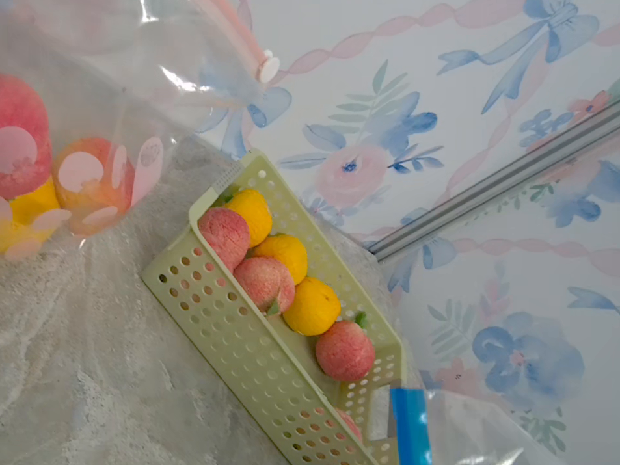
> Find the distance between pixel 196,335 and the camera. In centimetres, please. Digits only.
37.5
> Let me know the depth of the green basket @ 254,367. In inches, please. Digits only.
14.7
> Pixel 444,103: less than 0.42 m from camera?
No
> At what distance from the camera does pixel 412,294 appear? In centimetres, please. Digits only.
95.6
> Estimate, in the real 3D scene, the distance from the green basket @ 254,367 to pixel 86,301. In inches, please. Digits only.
6.0
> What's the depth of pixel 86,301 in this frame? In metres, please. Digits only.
0.301
